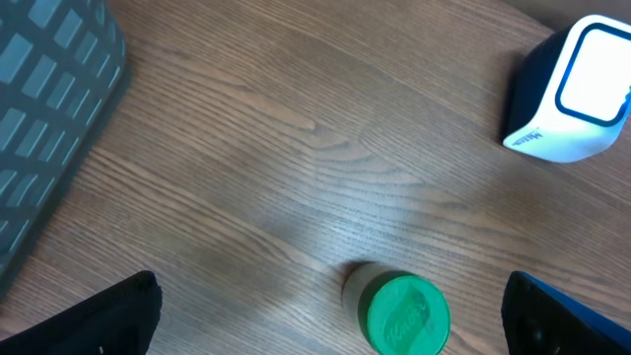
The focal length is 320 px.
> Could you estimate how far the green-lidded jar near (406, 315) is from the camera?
0.235 m.
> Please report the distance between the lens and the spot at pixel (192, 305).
0.294 m.
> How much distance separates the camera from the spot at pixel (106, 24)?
0.236 m.
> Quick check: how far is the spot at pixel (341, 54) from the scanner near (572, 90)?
0.228 m.
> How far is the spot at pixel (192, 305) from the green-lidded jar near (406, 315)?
0.191 m.
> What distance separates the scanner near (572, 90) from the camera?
0.301 m.
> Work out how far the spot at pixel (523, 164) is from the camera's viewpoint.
0.363 m.
